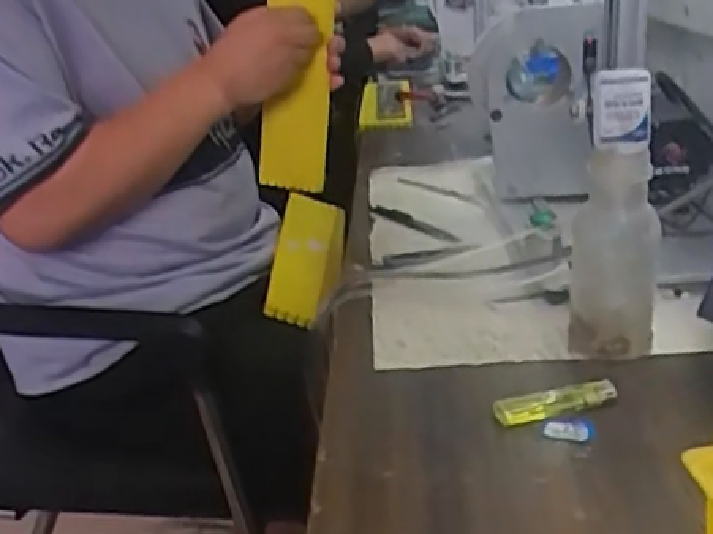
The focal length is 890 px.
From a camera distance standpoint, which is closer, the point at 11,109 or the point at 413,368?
the point at 413,368

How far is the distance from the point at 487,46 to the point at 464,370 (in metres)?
0.376

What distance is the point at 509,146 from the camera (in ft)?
2.999

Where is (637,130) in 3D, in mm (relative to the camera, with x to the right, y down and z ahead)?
(184, -89, 588)

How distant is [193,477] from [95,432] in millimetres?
114

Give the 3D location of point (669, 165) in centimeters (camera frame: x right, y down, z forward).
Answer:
(25.8, -8.4, 74.4)

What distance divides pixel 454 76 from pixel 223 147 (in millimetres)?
796

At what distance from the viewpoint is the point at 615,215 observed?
609 millimetres

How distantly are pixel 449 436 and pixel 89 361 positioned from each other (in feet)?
1.632

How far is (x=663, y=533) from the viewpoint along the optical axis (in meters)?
0.456

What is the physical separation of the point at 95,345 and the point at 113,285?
8.8 centimetres

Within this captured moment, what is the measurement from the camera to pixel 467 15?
1785 mm

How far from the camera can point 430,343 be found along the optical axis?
2.220ft

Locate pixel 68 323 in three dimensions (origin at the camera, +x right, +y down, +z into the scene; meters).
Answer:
(-0.286, 0.056, 0.869)

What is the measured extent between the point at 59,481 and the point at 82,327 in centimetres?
19.1

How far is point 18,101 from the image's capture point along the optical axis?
2.607 feet

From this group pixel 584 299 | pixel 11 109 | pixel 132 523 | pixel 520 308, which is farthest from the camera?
pixel 132 523

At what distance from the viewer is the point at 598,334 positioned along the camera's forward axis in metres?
0.630

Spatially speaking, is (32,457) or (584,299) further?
(32,457)

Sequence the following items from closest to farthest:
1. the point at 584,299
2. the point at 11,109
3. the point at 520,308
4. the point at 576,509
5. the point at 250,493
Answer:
the point at 576,509 < the point at 584,299 < the point at 520,308 < the point at 11,109 < the point at 250,493

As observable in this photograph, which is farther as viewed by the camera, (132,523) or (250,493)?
(132,523)

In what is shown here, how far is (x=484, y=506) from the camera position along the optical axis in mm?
488

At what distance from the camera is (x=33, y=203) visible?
2.732 feet
